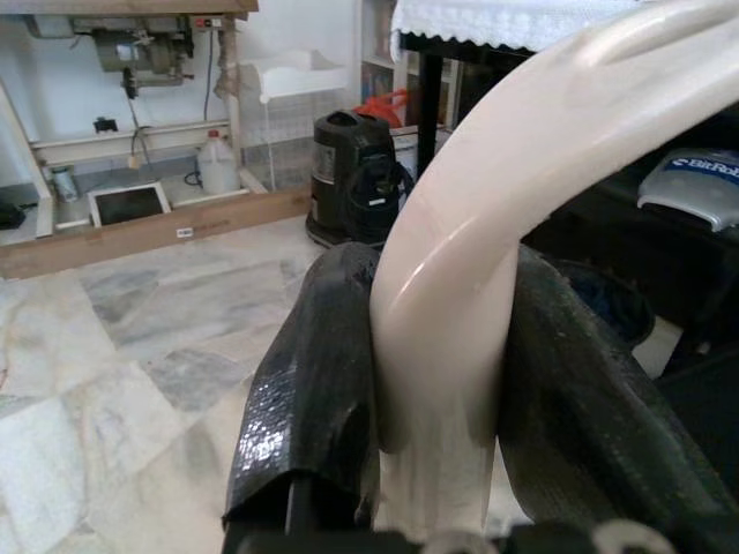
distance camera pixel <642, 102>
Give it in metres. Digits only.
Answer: 0.075
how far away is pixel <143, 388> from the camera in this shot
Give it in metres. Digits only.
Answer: 1.054
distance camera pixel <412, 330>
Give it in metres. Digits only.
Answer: 0.061
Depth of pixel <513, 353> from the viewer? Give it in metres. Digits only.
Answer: 0.066
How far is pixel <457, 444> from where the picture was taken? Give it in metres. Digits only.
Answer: 0.074
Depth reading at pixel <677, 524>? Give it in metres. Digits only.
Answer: 0.071
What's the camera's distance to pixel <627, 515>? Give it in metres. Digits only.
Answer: 0.075
